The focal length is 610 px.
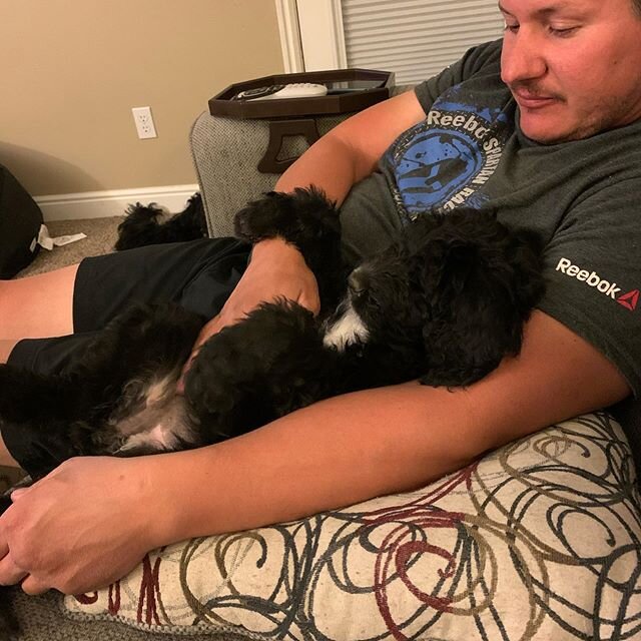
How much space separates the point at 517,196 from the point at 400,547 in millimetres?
646

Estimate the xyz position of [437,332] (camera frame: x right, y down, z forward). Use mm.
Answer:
(173, 17, 907)

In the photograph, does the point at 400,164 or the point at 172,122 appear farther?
the point at 172,122

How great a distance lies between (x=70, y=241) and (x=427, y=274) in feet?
8.06

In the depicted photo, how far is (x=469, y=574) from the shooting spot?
2.25ft

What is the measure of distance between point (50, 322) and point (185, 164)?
1.89 meters

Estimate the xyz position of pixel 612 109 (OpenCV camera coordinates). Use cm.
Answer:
(49, -35, 102)

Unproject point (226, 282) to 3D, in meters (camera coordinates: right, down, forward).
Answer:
(-0.19, -0.08, 1.23)

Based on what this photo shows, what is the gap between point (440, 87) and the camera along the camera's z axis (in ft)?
4.74

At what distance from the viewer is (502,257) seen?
905 millimetres

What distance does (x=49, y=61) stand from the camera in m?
2.79

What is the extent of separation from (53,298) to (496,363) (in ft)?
3.06

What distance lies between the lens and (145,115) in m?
2.88

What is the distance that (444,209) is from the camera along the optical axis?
1.16 metres

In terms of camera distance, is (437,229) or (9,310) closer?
(437,229)

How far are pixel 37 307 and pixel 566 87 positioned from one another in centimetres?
110

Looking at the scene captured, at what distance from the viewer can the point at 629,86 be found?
0.99m

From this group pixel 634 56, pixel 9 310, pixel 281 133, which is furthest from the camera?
pixel 281 133

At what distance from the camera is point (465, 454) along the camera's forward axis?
0.82 meters

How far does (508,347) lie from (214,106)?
130 centimetres

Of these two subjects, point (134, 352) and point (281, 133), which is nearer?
point (134, 352)

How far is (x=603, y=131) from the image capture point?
1.05 metres

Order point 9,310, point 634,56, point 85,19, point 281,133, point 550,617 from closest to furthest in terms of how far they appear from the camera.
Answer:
point 550,617
point 634,56
point 9,310
point 281,133
point 85,19
